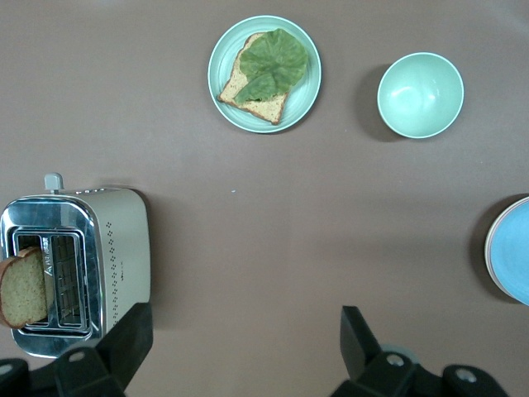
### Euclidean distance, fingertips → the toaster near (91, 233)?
~378 millimetres

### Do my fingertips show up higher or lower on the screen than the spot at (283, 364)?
higher

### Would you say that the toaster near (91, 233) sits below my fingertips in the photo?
no

